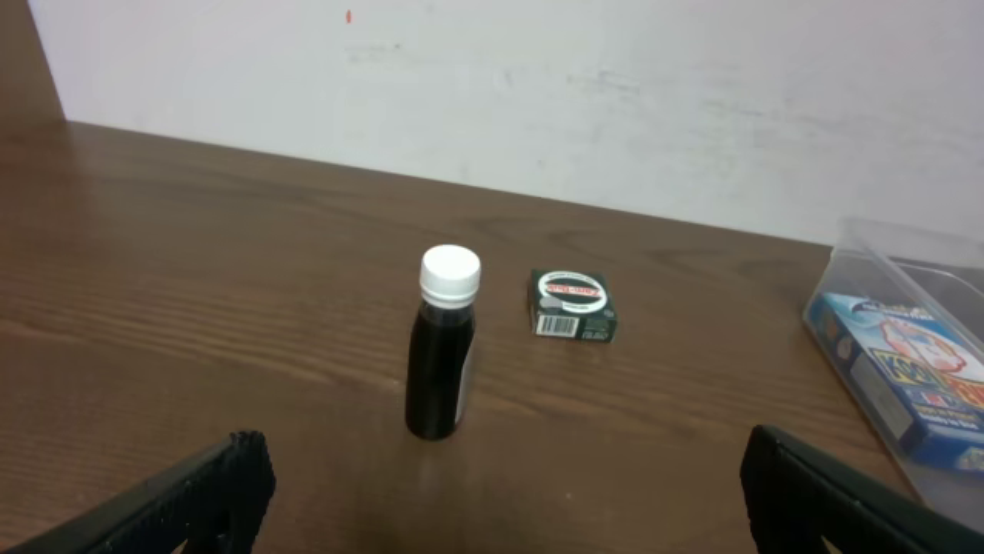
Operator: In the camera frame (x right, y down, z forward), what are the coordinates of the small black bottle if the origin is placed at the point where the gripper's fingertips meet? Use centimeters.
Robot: (-2.6, -0.3, 16.2)
